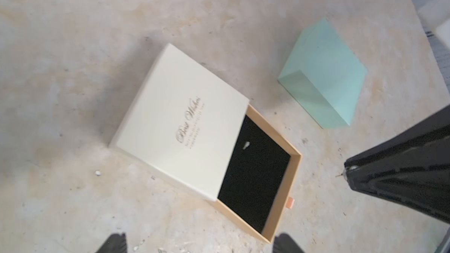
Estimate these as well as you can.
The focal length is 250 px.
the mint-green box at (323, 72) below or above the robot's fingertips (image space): above
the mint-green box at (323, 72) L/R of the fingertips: right
